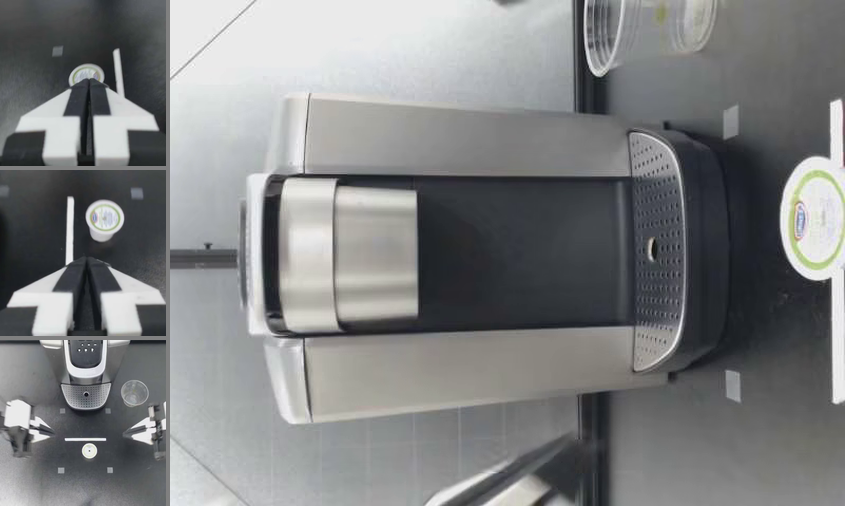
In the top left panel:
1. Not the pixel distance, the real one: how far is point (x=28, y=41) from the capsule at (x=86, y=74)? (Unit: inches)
5.9
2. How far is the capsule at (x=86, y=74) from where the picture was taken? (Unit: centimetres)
36.1
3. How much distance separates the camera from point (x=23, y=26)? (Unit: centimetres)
46.2
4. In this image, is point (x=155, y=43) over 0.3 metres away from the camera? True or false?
true
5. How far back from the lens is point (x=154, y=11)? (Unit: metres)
0.433
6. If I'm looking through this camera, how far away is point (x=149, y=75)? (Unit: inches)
13.6
